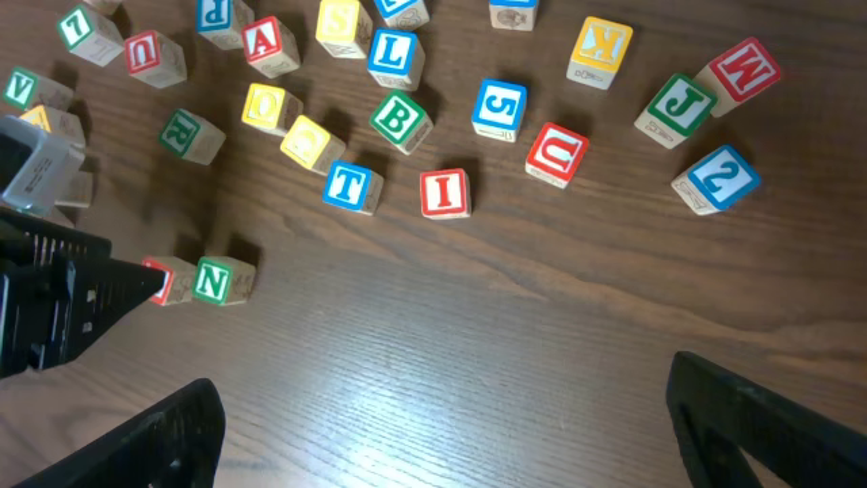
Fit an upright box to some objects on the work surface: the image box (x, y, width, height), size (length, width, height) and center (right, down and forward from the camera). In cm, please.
1. wooden letter block: [672, 145, 89, 71], [3.6, 3.1, 3.2], [17.1, -3.7, 27.3] cm
2. wooden letter block: [635, 75, 82, 74], [3.5, 3.0, 3.1], [15.1, -8.1, 27.8] cm
3. wooden letter block: [566, 16, 67, 73], [3.3, 3.0, 3.1], [10.8, -12.3, 28.8] cm
4. wooden letter block: [526, 122, 63, 66], [3.2, 3.0, 3.1], [8.0, -5.6, 29.1] cm
5. wooden letter block: [473, 79, 54, 63], [3.3, 3.1, 3.1], [4.6, -8.8, 29.9] cm
6. wooden letter block: [370, 91, 64, 64], [3.2, 3.1, 3.1], [-2.1, -8.4, 31.2] cm
7. wooden letter block: [322, 161, 61, 55], [3.2, 3.1, 3.2], [-5.6, -3.9, 31.7] cm
8. wooden letter block: [280, 115, 65, 60], [3.4, 3.0, 3.1], [-8.6, -7.1, 32.4] cm
9. wooden letter block: [244, 16, 57, 63], [3.2, 3.0, 3.2], [-12.1, -14.8, 33.3] cm
10. wooden letter block: [160, 110, 66, 55], [3.3, 3.1, 3.1], [-18.8, -8.4, 34.5] cm

